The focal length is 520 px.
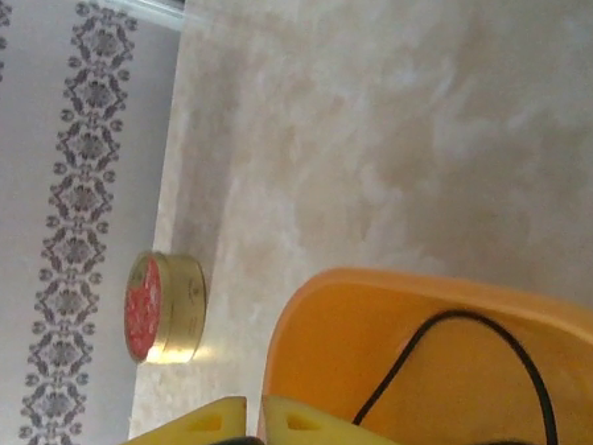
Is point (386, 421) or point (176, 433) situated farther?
point (386, 421)

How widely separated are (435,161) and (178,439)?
201mm

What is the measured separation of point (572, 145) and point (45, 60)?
0.522 meters

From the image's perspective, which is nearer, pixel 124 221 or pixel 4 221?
pixel 4 221

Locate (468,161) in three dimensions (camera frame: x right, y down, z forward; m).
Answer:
(0.073, -0.026, 0.232)

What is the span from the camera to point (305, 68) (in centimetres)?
34.5

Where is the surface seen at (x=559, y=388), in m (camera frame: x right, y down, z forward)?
(0.089, 0.057, 0.184)

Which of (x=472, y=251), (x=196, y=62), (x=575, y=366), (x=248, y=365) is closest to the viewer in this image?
(x=575, y=366)

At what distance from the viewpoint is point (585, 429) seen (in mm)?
176

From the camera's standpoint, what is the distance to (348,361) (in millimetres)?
232

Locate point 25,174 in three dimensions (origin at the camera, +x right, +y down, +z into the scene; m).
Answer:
(-0.291, -0.051, 0.533)

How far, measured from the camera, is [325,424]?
0.080 meters

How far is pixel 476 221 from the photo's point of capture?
0.740ft

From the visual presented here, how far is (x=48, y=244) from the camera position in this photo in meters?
0.550

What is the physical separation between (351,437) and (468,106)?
0.192 metres

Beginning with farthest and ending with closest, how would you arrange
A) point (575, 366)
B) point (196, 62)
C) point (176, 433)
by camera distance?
point (196, 62) > point (575, 366) > point (176, 433)

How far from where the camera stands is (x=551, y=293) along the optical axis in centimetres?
19.6

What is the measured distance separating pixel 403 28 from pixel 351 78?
41 millimetres

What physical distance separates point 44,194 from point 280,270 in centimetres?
33.9

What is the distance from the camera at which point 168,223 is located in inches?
20.41

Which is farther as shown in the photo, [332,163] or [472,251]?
[332,163]

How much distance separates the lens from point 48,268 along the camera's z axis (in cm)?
55.1

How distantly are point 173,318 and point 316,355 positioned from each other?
216mm
